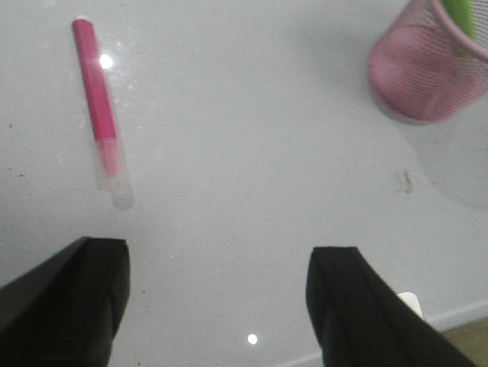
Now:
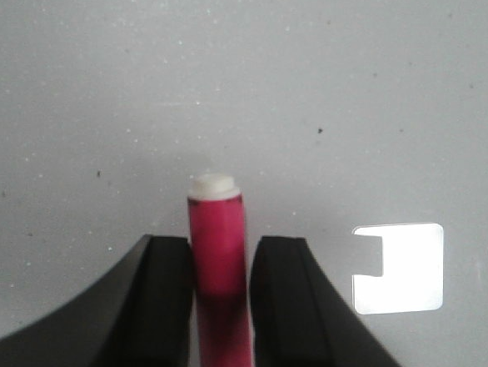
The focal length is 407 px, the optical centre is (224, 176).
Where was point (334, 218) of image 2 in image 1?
[146, 37]
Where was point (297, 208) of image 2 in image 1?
[130, 35]
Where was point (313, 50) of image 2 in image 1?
out of view
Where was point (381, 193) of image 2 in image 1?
[163, 26]
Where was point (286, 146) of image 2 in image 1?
[122, 13]
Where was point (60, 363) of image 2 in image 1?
on the gripper
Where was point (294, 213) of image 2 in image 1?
[129, 37]
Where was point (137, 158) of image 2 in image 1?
[62, 24]
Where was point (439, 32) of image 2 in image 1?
out of view
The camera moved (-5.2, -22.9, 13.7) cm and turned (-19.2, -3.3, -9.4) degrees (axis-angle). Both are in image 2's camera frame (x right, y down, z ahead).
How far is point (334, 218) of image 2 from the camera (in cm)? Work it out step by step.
In image 1: (146, 37)
Lens distortion: small
Corrected for the turn = (146, 37) rotated by (19.2, 3.3, 9.4) degrees = (198, -152)
Shift in y = -152 - 218 = -370 px
Pixels from centre = -152 - 176 = -328 px
Depth = (focal length · move down - pixels from centre · move ahead) / shift = (407 · (-22.9) - (-328) · 13.7) / (-370) = (-9320.3 - (-4493.6)) / (-370) = -4826.7 / (-370) = 13.0 cm
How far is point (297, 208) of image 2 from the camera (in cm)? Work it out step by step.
In image 1: (130, 35)
Lens distortion: small
Corrected for the turn = (130, 35) rotated by (19.2, 3.3, 9.4) degrees = (179, -158)
Shift in y = -158 - 208 = -366 px
Pixels from centre = -158 - 176 = -334 px
Depth = (focal length · move down - pixels from centre · move ahead) / shift = (407 · (-22.9) - (-334) · 13.7) / (-366) = (-9320.3 - (-4575.8)) / (-366) = -4744.5 / (-366) = 13.0 cm
